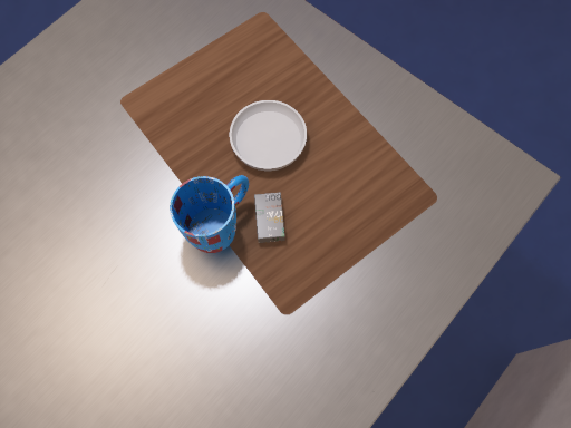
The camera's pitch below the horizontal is 70 deg.
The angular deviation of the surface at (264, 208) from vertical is 90 deg.
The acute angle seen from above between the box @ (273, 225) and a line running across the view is 85 deg.
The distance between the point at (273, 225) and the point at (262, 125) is 15.5 cm.
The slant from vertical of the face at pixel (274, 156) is 90 deg.
